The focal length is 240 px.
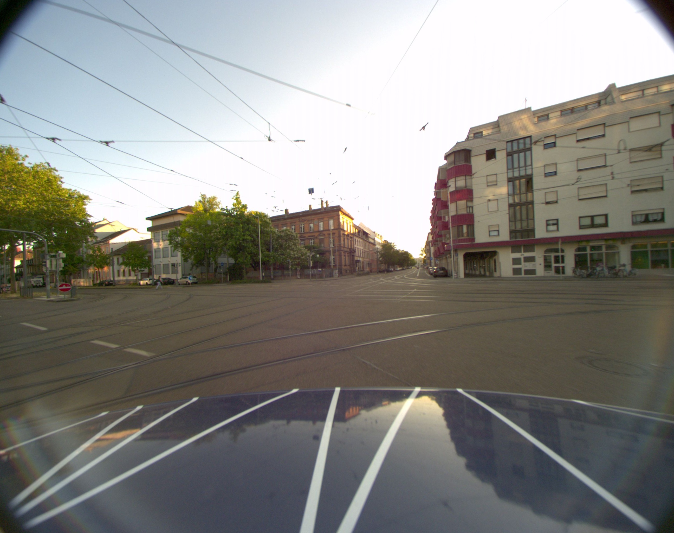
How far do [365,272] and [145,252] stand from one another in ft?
169

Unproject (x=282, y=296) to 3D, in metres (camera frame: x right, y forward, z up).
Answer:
(-3.70, 15.68, -1.79)

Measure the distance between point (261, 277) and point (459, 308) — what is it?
31210mm

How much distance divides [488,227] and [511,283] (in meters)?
10.9

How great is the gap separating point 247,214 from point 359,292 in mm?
28700

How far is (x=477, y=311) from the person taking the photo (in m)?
8.16

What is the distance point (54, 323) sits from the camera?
30.2 ft

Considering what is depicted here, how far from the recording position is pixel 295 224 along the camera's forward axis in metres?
60.6

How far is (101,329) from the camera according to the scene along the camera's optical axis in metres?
7.82

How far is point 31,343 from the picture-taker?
6.51 metres

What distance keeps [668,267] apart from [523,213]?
37.7 feet

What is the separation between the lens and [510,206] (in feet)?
82.6

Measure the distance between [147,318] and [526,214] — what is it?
34.6 meters

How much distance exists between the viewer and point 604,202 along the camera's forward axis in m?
21.9

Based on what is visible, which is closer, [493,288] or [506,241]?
[493,288]

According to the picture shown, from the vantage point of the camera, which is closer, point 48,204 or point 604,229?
point 604,229

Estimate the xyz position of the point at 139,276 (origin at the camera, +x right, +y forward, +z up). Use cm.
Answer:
(-4886, 5812, -185)

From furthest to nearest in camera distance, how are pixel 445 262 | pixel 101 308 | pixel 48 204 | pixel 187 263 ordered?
pixel 187 263
pixel 445 262
pixel 48 204
pixel 101 308

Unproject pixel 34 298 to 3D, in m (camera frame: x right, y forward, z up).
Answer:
(-26.85, 20.91, -2.56)

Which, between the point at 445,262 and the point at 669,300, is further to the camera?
the point at 445,262

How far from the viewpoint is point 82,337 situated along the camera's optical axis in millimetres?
6850

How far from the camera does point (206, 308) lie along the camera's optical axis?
39.5ft

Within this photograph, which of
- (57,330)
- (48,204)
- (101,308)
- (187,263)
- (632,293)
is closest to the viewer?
(57,330)
